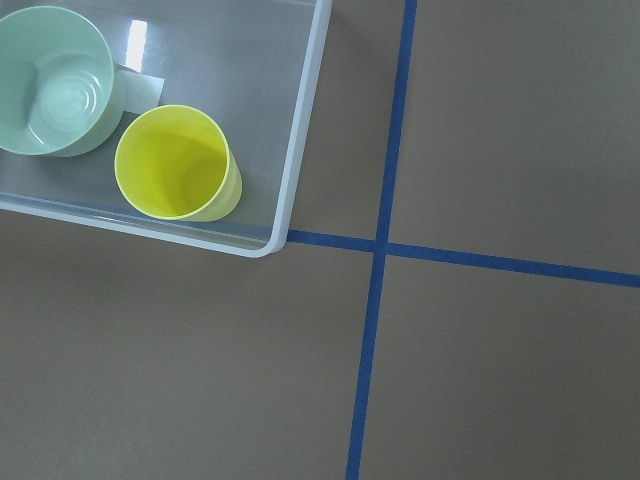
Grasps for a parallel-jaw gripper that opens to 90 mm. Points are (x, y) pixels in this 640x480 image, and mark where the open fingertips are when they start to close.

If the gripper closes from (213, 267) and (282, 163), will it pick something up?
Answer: No

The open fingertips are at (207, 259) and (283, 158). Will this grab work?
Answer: No

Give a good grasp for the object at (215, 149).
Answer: [[147, 222], [223, 122]]

